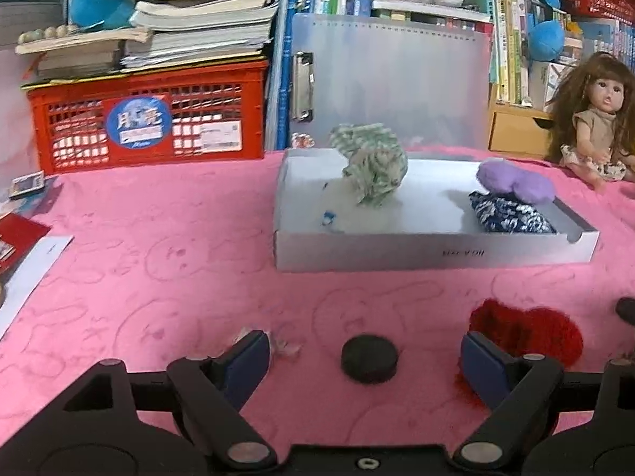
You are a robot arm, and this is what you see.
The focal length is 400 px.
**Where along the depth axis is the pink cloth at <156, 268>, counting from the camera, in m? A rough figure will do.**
Around 0.29 m.

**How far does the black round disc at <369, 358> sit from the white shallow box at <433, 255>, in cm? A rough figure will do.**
Around 12 cm.

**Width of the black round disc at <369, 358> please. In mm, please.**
roughly 33 mm

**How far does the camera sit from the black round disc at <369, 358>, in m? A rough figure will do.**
Estimated at 0.22 m.

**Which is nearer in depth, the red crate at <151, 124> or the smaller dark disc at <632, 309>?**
The closer one is the smaller dark disc.

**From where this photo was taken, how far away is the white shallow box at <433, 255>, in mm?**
Estimated at 316 mm.

